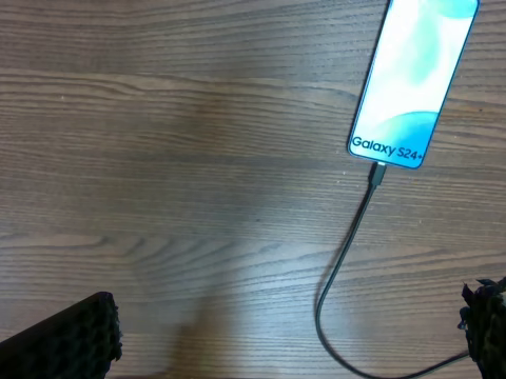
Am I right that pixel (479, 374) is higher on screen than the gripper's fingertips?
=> No.
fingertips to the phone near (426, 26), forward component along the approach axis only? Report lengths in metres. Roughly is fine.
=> ~0.26m.
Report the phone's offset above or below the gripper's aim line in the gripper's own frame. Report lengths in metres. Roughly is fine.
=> 0.07m up.
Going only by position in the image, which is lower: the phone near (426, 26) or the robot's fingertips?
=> The robot's fingertips.
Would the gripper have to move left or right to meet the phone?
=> Right.
